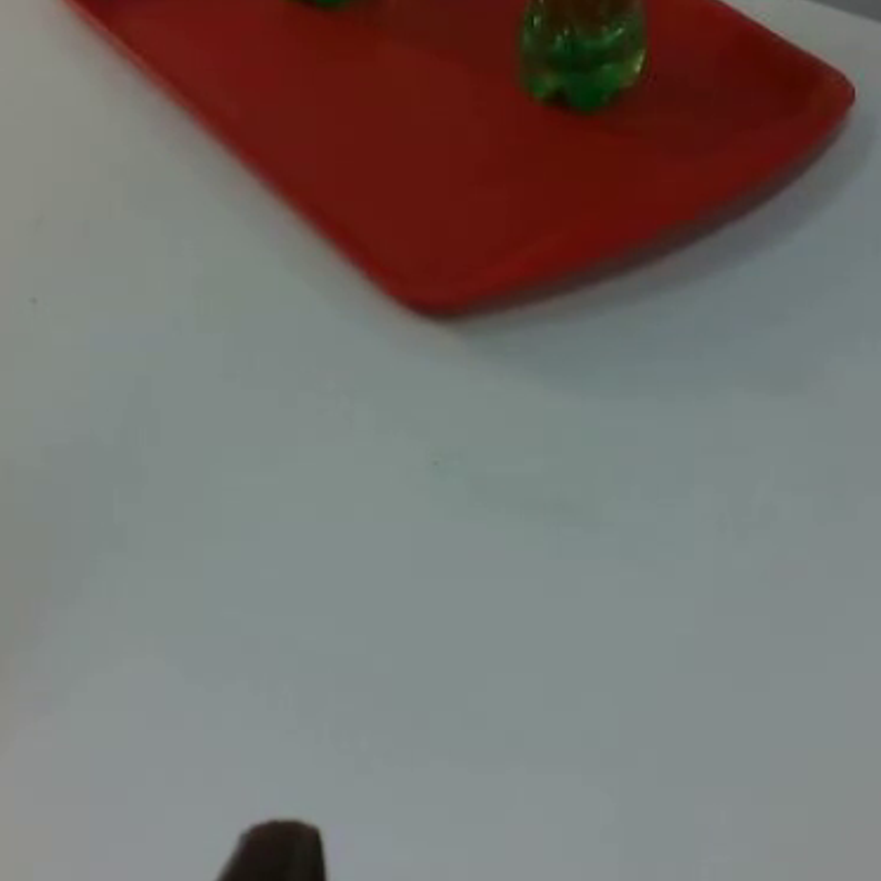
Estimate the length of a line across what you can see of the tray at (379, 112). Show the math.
Real span ≈ 29.0 cm
Opposite edges: (197, 115), (842, 115)
Apparent span = 842 - 197 = 645 px
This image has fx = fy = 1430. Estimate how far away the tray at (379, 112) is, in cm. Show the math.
Depth = focal length × real span / apparent span = 1430 × 29.0 / 645 = 64.3 cm
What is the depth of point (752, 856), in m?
0.42
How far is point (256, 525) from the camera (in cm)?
51.3
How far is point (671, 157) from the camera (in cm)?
64.4
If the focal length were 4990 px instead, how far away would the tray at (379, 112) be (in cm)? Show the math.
Depth = focal length × real span / apparent span = 4990 × 29.0 / 645 = 224.4 cm
